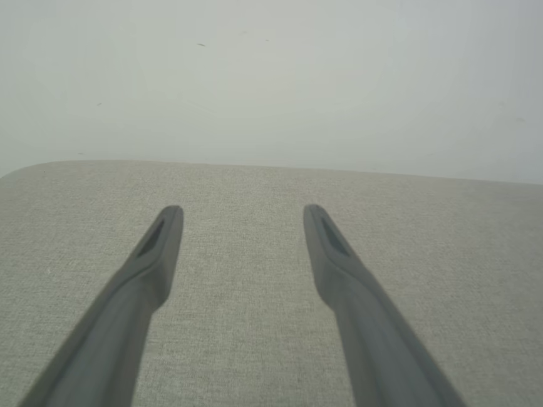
[request] Compute the norm of the vector from the spot at pixel (396, 184) to the spot at pixel (282, 341). Answer in centimetres. Just the number.
[reply] 31.6
[request] Looking at this photo, what's the depth of the spot at pixel (304, 114), in centimetres? Just the number.
[reply] 61.7
[request] The spot at pixel (88, 79) vs the spot at pixel (527, 252), which is nearer the lens?
[reply] spot at pixel (527, 252)
